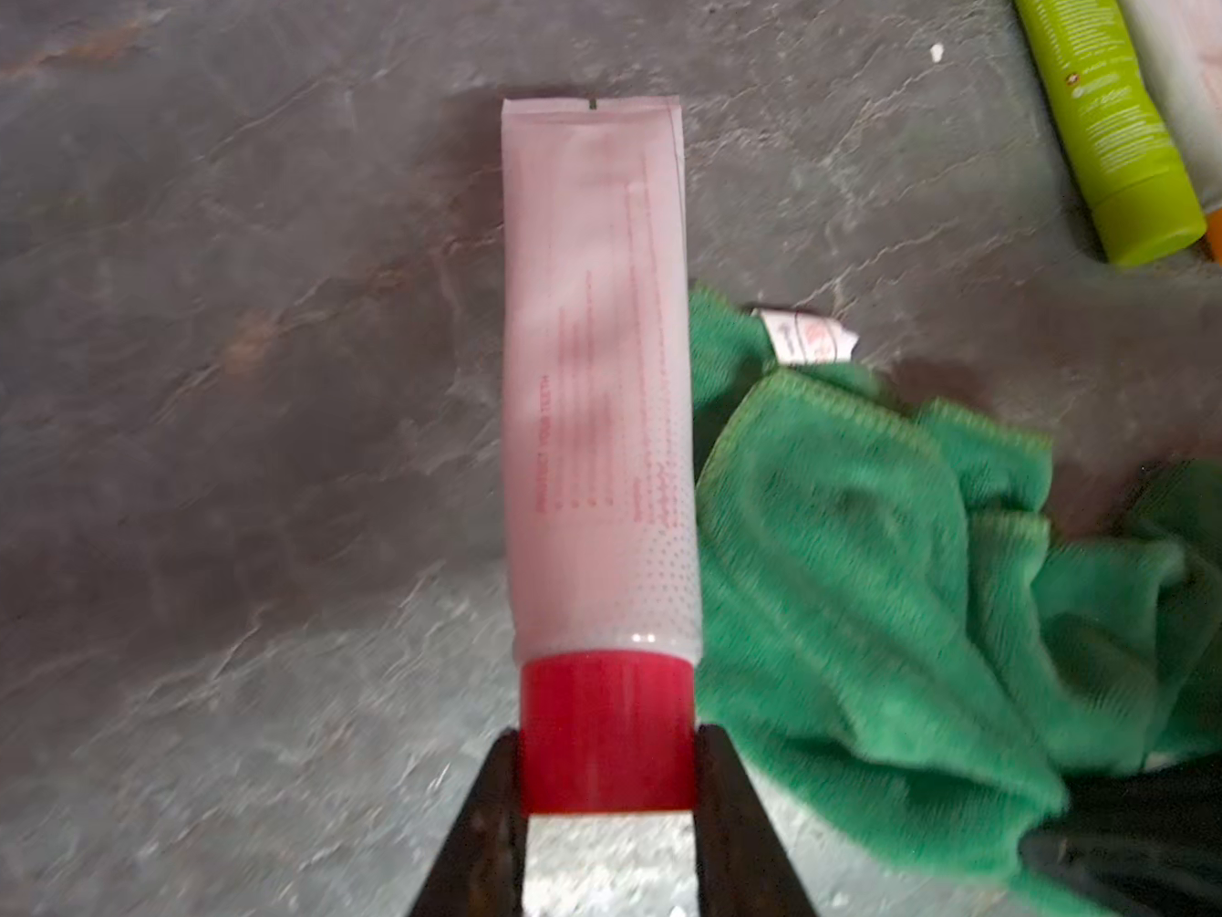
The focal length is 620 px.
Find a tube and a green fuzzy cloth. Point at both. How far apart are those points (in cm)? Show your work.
Tube: at (1133, 182), depth ≈ 22.4 cm
Green fuzzy cloth: at (945, 658), depth ≈ 17.5 cm
Difference across the image ≈ 17.3 cm
Depth difference = 22.4 − 17.5 = 4.9 cm
Total distance = √(difference across the image² + depth difference²) = √(17.3² + 4.9²) = 18.0 cm
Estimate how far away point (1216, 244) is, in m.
0.243
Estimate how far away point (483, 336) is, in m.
0.198
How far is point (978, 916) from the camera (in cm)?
20.1
